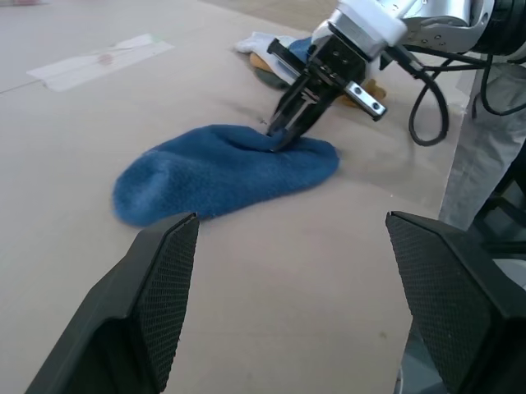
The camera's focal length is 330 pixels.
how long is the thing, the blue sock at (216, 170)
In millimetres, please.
163 millimetres
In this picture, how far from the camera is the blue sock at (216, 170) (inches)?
9.1 inches
